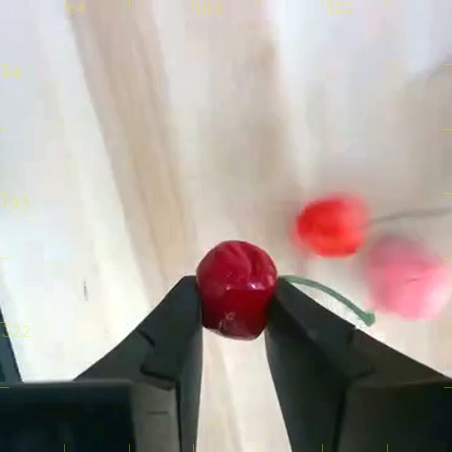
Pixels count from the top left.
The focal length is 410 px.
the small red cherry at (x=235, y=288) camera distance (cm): 9
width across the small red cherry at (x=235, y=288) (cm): 2
